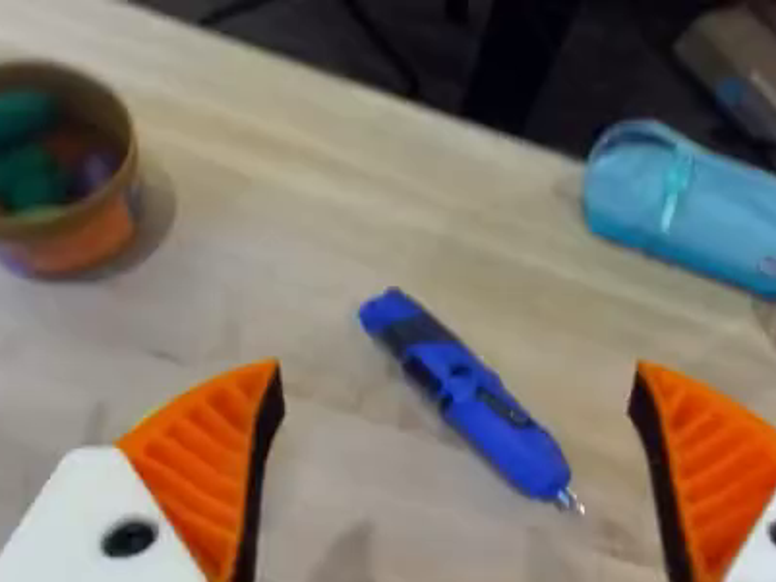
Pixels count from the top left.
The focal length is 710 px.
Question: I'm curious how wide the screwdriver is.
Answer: ~5.0 centimeters

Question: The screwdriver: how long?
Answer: ~22.6 centimeters

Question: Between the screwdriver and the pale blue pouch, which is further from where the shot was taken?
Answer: the pale blue pouch

